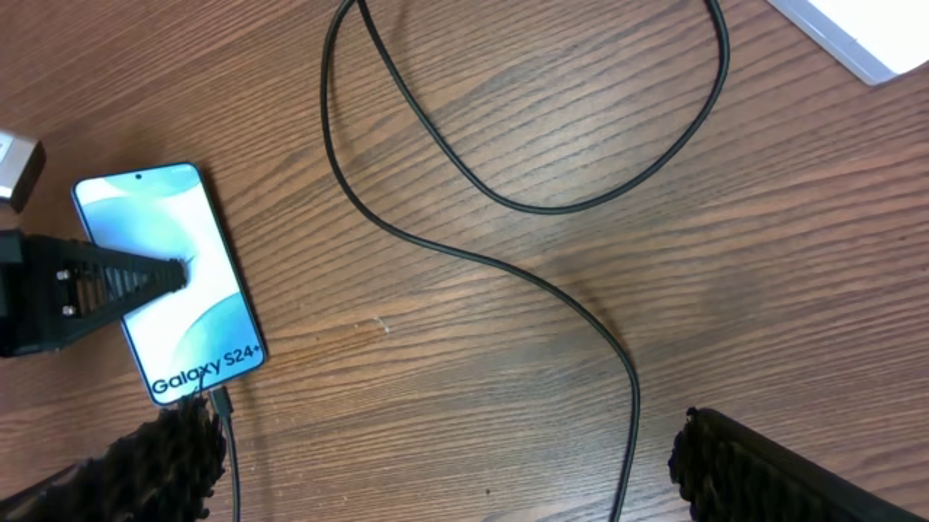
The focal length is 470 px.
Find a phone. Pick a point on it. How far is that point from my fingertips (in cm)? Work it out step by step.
Where the fingertips would meet: at (459, 432), depth ≈ 9.5 cm
Phone: at (147, 212), depth ≈ 32.9 cm
Ahead = object depth - fingertip depth = 32.9 - 9.5 = 23.4 cm
Right of the fingertips ≈ -22.0 cm
Down from the fingertips ≈ -6.8 cm
Straight-line distance = √(ahead² + right² + down²) = √(23.4² + (-22.0)² + (-6.8)²) = 32.8 cm
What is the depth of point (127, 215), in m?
0.324
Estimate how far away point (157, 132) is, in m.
0.361
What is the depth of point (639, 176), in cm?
28.5
